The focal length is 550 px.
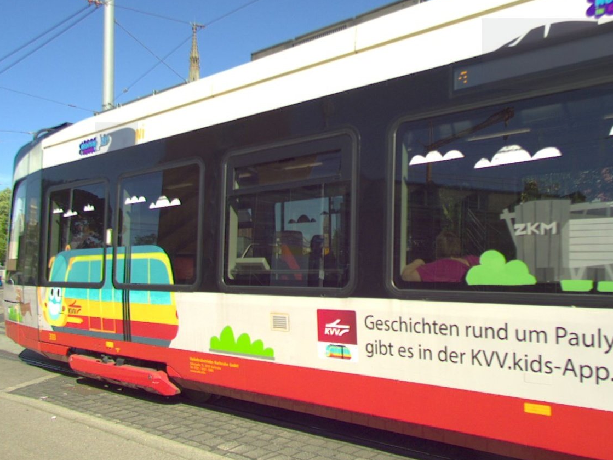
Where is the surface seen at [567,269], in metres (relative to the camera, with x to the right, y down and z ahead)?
(1.49, 0.22, 3.11)

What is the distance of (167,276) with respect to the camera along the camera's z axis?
18.0 feet

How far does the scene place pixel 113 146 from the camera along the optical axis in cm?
631

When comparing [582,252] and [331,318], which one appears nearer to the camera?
[582,252]

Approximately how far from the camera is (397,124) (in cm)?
402

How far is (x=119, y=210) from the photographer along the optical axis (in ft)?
19.5

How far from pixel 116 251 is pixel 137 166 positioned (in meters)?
1.00

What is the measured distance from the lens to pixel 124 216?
622 cm

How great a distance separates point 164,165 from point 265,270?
1688 mm

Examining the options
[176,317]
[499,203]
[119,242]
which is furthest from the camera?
[119,242]

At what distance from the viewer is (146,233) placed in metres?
5.98

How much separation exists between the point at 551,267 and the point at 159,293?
374 cm

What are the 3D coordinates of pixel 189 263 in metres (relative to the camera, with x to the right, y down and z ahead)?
(-1.13, 0.32, 5.26)

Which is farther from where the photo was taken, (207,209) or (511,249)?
(207,209)

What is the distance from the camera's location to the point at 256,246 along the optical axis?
4.82m

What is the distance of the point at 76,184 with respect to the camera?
678 centimetres

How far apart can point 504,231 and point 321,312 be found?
1498 mm

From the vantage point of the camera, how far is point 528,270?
3.23 m

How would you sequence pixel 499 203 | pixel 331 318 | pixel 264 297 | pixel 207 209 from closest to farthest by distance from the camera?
pixel 499 203
pixel 331 318
pixel 264 297
pixel 207 209

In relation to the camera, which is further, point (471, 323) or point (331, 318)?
point (331, 318)

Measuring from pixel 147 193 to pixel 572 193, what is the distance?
14.4 feet

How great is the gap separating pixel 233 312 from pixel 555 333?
270 centimetres

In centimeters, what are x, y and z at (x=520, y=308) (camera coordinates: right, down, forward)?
(127, 45, 323)
